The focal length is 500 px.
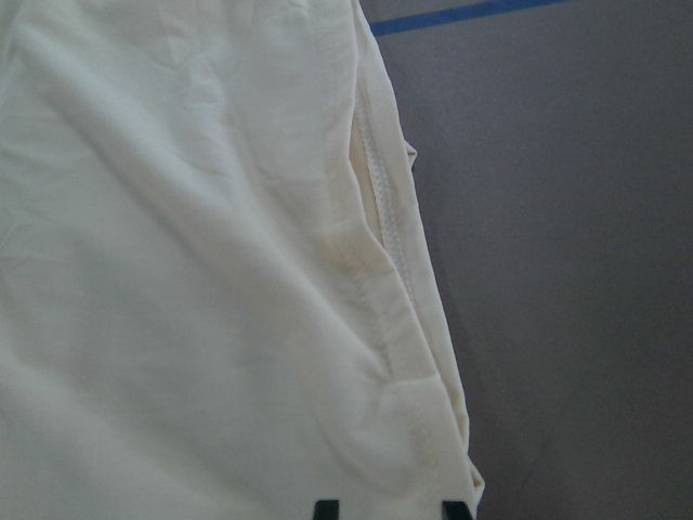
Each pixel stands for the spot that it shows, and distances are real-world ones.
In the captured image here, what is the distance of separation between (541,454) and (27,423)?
0.204 meters

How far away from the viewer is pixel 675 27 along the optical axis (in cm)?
26.8

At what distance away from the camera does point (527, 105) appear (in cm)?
25.5

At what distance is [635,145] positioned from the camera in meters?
0.243

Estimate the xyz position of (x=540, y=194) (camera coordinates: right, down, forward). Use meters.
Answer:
(0.091, -0.030, 0.236)

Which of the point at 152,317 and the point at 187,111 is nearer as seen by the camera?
the point at 152,317

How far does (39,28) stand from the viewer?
0.260 m

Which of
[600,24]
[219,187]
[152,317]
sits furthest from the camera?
[600,24]

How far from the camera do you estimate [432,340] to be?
20.7cm

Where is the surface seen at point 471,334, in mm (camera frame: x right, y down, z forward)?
(53, 32, 213)

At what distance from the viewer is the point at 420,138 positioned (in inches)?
9.92

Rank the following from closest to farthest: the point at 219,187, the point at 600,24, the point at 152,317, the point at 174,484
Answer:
the point at 174,484, the point at 152,317, the point at 219,187, the point at 600,24

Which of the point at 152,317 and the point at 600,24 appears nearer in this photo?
the point at 152,317

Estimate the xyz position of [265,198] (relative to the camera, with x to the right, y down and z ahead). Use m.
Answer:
(-0.039, -0.028, 0.238)

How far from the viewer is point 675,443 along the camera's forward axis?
0.630ft

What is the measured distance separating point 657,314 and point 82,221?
0.855 feet

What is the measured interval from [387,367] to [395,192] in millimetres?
82

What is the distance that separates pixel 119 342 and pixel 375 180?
5.26 inches

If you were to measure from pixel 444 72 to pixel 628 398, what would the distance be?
0.589 ft

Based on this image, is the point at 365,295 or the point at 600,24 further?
the point at 600,24

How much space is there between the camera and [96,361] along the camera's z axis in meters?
0.208

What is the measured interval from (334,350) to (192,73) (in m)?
0.169

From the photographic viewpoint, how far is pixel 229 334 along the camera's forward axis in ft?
0.686
